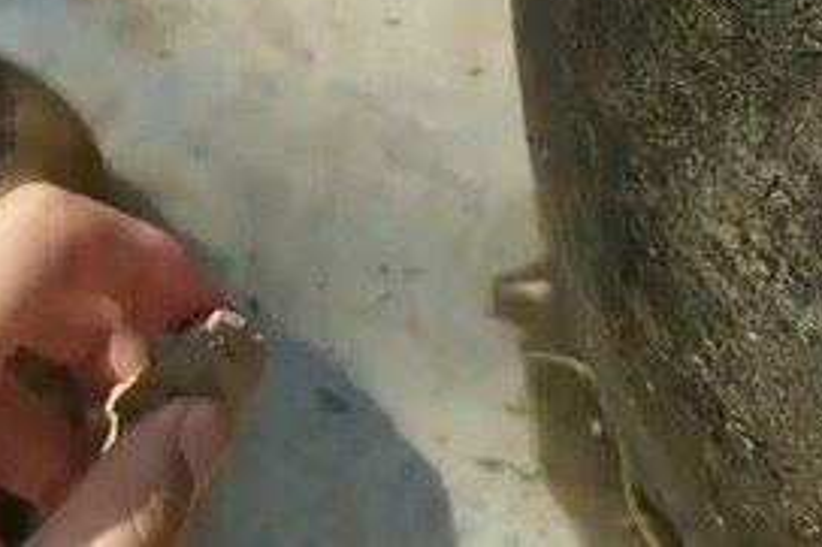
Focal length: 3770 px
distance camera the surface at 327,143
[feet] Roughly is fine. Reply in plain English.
Close to 4 ft.
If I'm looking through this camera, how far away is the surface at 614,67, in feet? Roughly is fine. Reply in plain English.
Somewhere near 3 ft.
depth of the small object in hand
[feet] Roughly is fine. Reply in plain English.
I'd say 3 ft.
